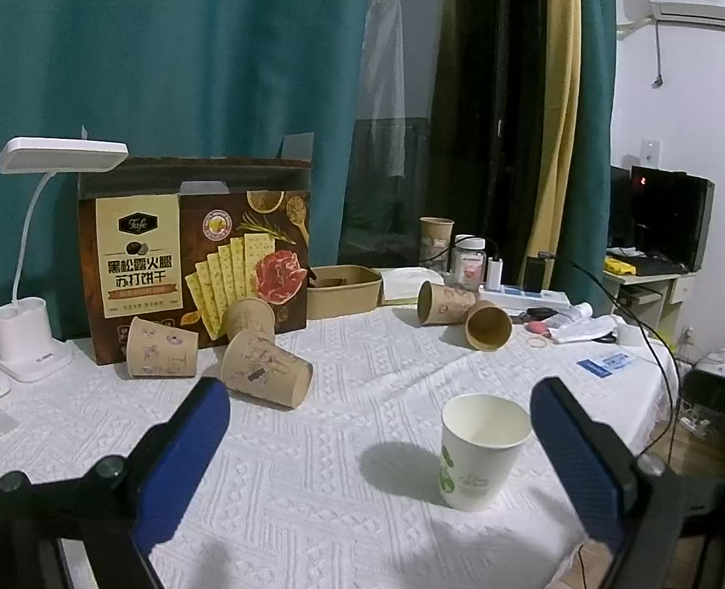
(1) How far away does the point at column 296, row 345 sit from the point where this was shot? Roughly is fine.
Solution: ~59 cm
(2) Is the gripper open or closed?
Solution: The gripper is open.
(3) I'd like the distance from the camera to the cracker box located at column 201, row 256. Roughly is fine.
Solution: ~51 cm
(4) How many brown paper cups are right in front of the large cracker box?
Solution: Three cups
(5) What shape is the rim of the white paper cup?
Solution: The rim of the white cup is round.
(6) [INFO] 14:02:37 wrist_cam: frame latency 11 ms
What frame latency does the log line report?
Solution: 11 ms
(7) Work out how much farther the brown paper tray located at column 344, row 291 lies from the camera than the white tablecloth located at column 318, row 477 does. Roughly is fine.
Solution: ~36 cm
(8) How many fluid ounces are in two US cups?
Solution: Two US cups hold 16 US fluid ounces.
